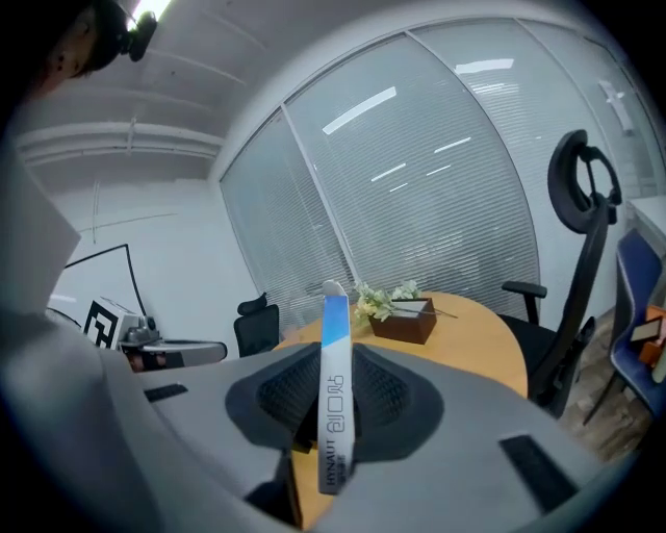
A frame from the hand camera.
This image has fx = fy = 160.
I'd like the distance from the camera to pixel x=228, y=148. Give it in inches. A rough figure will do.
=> 48 in
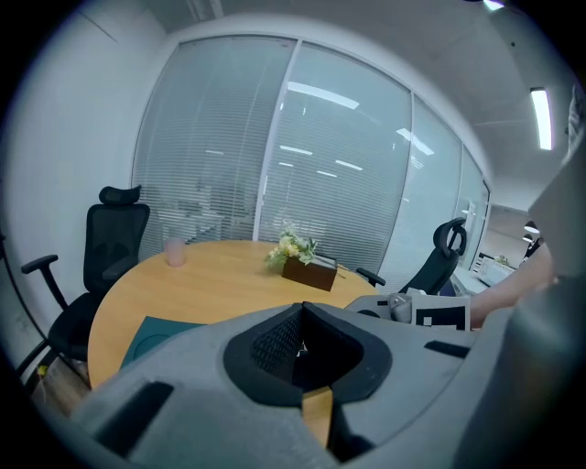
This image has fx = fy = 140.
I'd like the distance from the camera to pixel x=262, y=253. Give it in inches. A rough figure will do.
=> 28 in
